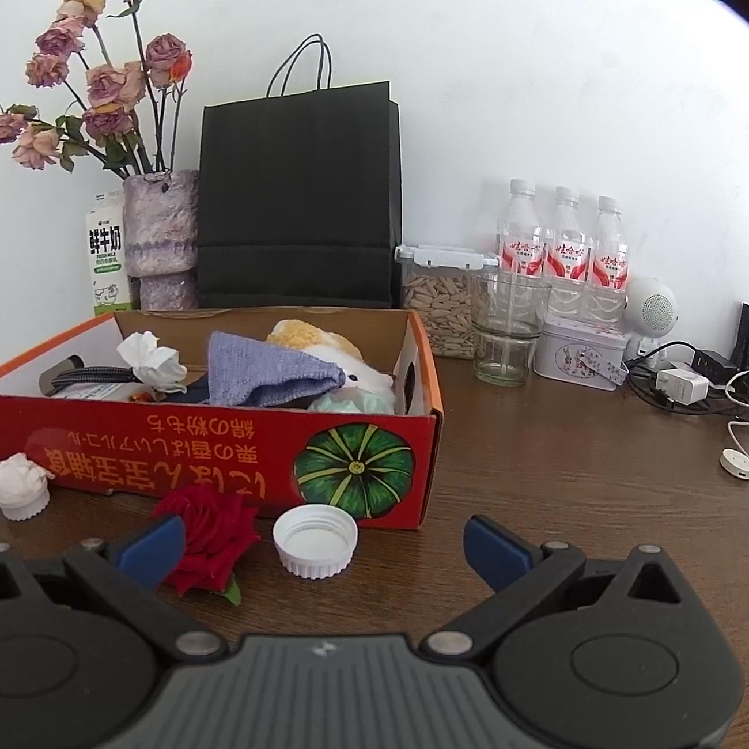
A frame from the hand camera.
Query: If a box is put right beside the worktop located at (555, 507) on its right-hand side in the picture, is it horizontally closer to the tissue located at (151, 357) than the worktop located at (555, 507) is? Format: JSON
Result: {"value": "no"}
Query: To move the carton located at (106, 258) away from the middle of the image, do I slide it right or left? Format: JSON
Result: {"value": "left"}
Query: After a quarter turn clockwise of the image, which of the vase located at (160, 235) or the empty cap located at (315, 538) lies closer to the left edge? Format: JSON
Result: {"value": "the empty cap"}
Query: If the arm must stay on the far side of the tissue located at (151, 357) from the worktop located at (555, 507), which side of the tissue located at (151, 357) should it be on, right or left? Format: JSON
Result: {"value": "left"}
